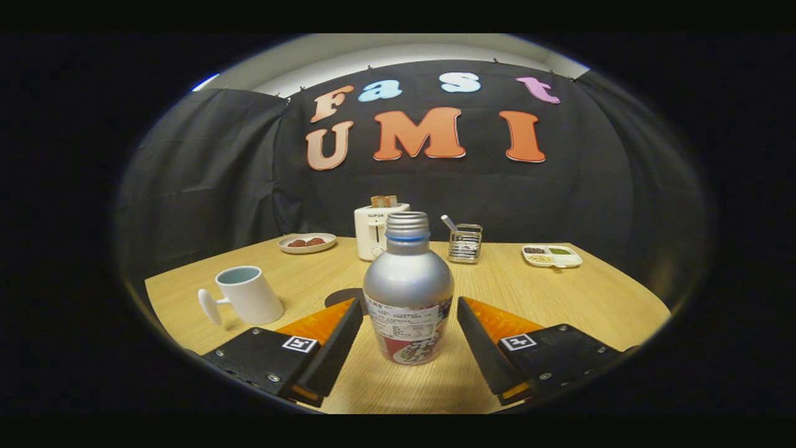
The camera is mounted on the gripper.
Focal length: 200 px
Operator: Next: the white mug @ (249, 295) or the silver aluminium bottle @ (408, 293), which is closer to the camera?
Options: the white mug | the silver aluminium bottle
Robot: the silver aluminium bottle
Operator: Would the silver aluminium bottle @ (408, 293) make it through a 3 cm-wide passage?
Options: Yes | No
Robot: No
